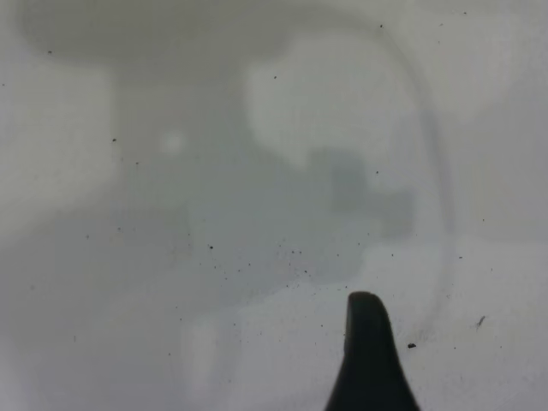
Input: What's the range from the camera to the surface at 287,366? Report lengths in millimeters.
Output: Around 238 mm.
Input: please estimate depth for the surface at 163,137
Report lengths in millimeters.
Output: Around 200 mm.
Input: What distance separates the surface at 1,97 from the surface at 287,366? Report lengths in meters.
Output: Around 0.158 m.
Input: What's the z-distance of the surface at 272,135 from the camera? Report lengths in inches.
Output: Around 8.2 in.
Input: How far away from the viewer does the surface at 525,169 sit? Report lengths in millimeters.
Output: Around 236 mm.
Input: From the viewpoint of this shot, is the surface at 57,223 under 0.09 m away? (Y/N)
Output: N.
